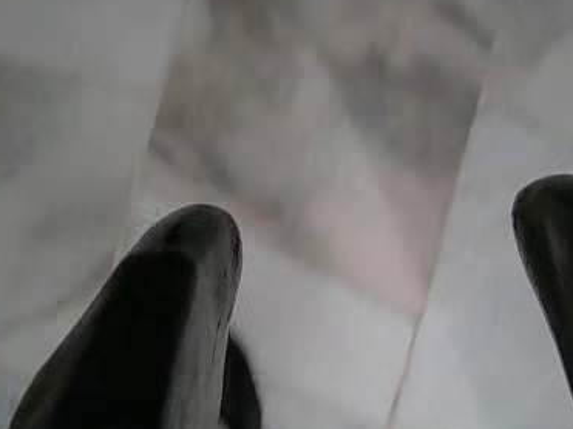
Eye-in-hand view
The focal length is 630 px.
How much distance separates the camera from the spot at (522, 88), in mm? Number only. 646
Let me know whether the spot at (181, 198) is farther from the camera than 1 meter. no
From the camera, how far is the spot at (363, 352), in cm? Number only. 63.9
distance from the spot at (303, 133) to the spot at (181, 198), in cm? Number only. 14.4
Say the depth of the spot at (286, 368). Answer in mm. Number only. 639
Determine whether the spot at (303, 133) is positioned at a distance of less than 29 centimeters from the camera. no
